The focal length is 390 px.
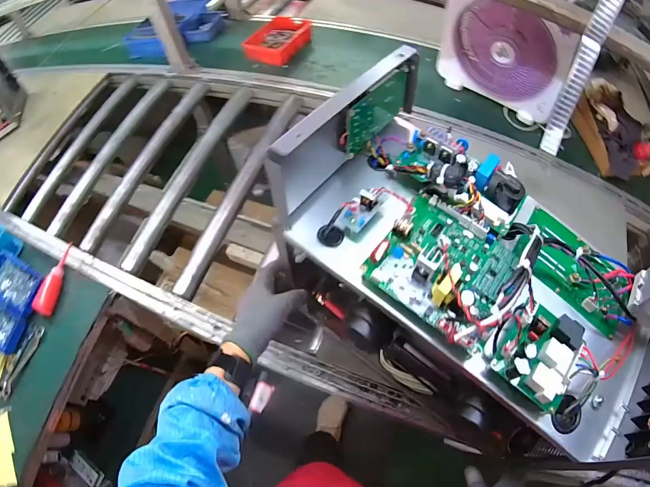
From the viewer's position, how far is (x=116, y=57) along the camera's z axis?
3.836 feet

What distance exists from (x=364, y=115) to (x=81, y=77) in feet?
4.00

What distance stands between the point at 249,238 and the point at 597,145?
0.99 metres

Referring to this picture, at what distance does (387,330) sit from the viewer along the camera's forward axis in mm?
439

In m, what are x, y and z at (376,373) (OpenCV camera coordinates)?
(0.089, 0.216, 0.617)

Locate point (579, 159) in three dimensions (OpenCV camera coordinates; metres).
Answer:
(0.680, -0.237, 0.843)

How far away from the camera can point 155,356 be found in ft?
3.58

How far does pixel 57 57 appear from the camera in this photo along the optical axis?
4.257 ft

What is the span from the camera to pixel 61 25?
1.48m

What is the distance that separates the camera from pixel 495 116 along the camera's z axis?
925mm

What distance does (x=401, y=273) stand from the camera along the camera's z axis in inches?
15.12

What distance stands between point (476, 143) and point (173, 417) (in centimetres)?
82.0

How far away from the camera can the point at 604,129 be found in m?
0.74

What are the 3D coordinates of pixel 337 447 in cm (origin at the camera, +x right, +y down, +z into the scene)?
(5.5, 66.5, 113.3)

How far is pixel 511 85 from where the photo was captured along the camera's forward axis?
33.73 inches
